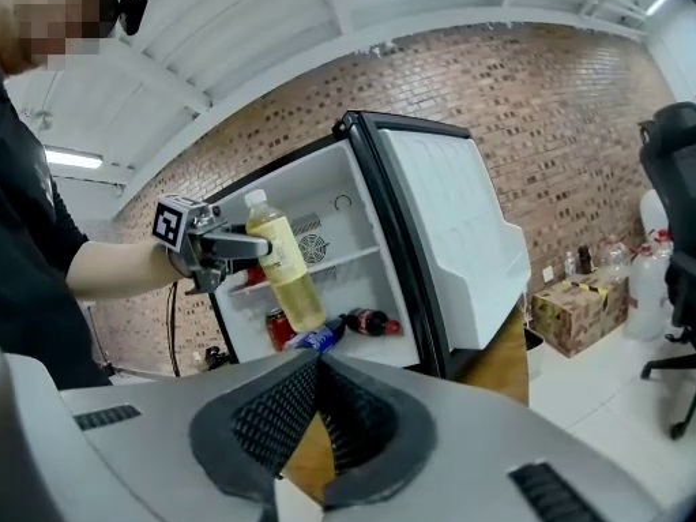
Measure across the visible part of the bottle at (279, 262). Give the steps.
True size: about 5.6 cm
Opposite edges: (263, 269), (301, 254)
Size in the image = sqrt((301 - 263)^2 + (269 - 254)^2) = 41 px
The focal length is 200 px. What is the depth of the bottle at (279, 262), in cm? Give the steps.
Distance = focal length * true size / size in the image = 200 * 5.6 / 41 = 27.3 cm
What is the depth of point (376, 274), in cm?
59.5
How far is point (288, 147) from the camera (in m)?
1.60
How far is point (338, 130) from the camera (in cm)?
37.2
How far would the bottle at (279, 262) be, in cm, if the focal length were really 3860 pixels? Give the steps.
Distance = focal length * true size / size in the image = 3860 * 5.6 / 41 = 527.2 cm
